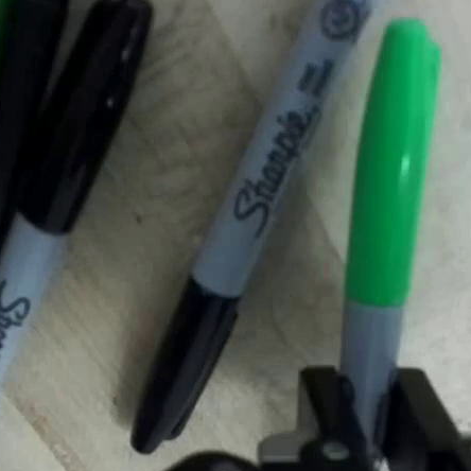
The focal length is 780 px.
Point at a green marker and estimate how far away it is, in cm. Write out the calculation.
Pixel: (398, 115)
Edge pixels: (350, 228), (414, 237)
Size in pixels = sqrt((414 - 350)^2 + (237 - 228)^2) = 65 px
True size: about 1.2 cm
Distance = focal length * true size / size in pixels = 780 * 1.2 / 65 = 14.4 cm
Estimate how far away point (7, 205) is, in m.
0.166
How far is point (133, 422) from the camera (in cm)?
20.3
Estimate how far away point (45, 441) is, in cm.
20.8
